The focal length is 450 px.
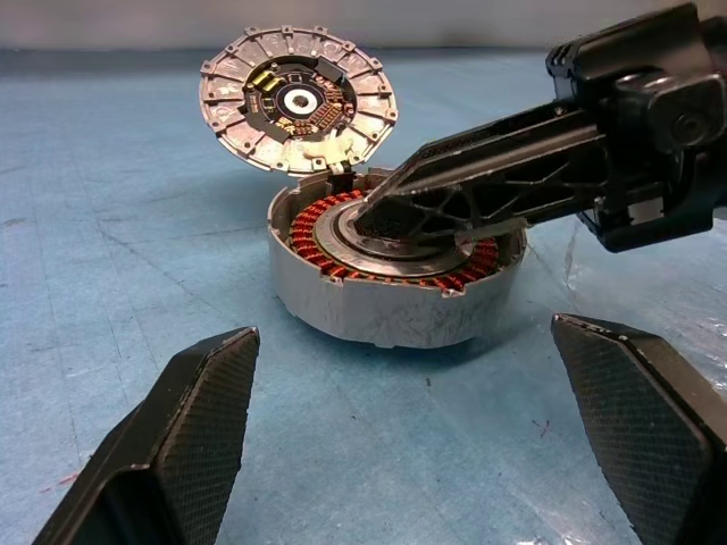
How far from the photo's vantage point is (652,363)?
7.2 cm

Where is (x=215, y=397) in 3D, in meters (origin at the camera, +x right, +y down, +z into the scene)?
(-0.026, 0.022, 0.080)

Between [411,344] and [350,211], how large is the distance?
60mm

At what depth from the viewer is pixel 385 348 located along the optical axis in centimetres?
15.9

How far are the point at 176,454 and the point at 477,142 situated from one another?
107 mm

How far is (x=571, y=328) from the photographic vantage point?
0.10 m

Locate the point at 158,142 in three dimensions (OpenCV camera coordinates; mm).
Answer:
(-130, -85, 284)

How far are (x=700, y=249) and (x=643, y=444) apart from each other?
213 millimetres

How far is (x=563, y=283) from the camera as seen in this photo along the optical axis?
0.20 meters

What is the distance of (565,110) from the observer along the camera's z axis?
124 mm

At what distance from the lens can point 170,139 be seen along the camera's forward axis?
29.1 centimetres

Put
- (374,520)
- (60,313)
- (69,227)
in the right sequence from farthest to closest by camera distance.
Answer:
(69,227), (60,313), (374,520)

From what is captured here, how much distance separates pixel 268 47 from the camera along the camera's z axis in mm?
211

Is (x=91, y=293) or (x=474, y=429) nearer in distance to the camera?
(x=474, y=429)

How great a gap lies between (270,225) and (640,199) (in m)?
0.11

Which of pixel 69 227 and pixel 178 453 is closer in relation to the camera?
pixel 178 453

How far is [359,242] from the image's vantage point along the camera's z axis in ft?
0.53

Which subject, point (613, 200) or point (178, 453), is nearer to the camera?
point (178, 453)

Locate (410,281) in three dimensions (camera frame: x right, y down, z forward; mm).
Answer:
(15, 2, 148)

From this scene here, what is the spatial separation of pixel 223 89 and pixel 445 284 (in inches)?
5.34

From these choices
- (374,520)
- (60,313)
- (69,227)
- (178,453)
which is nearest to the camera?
(178,453)

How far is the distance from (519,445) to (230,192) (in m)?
0.19

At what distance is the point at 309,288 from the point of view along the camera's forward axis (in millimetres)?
145
